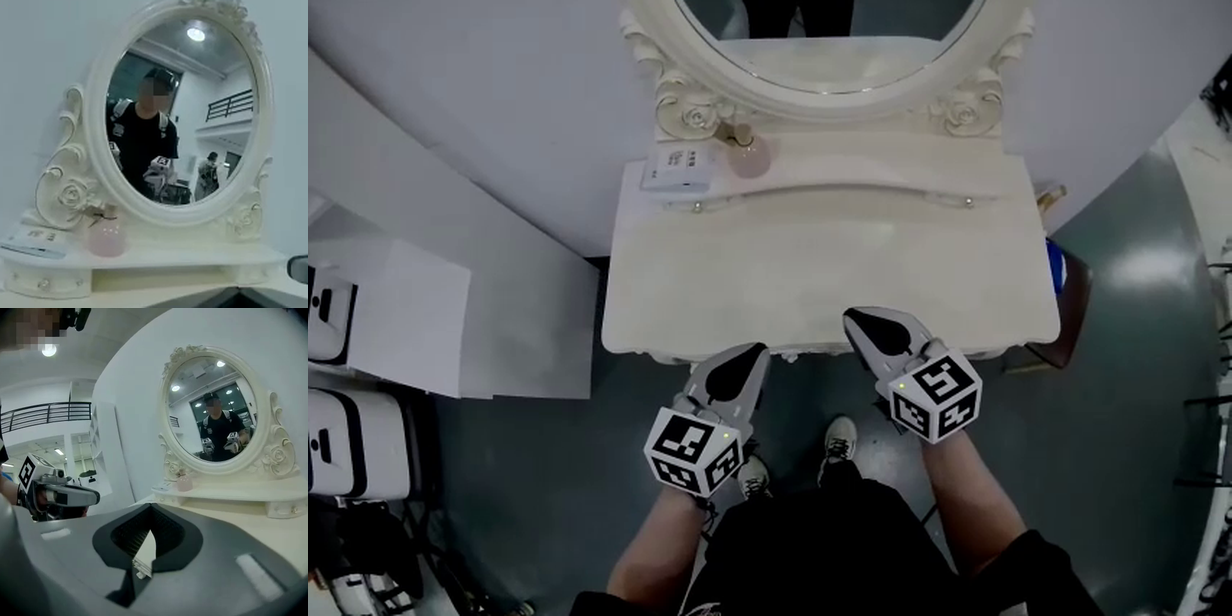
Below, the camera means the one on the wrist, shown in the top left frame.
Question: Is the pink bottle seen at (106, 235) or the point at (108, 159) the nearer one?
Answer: The pink bottle seen at (106, 235).

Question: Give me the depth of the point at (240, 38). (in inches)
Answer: About 22.4 in.

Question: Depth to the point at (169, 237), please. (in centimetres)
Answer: About 51.9 cm.

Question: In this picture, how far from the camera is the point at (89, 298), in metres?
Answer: About 0.368 m.

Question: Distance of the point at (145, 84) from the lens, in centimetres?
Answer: About 54.6 cm.

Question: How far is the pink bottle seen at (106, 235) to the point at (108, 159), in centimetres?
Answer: About 16.7 cm.

